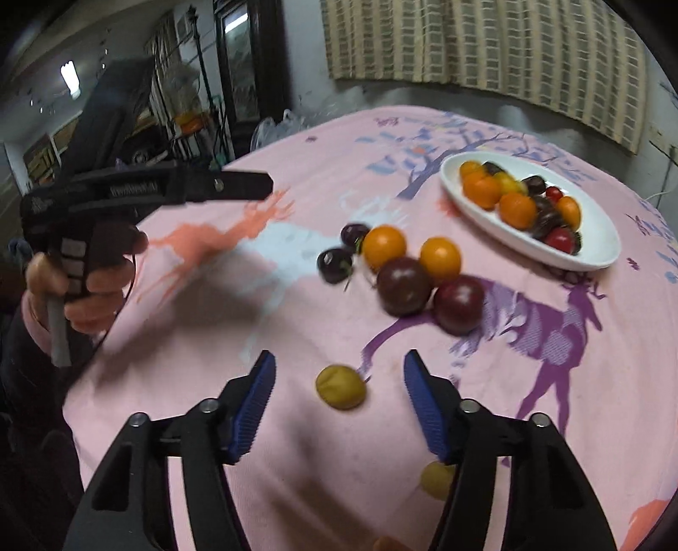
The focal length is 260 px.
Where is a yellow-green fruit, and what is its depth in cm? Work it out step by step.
Location: (340, 385)
Edges: (323, 400), (358, 373)
Span in the image = √((358 - 323)² + (400 - 373)²) = 44 px
Actual span ≈ 2.5 cm
Distance from the camera = focal length · actual span / span in the image = 260 · 2.5 / 44 = 14.8 cm
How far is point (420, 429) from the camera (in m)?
0.131
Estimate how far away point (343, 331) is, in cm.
18.4
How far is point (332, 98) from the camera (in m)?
1.071
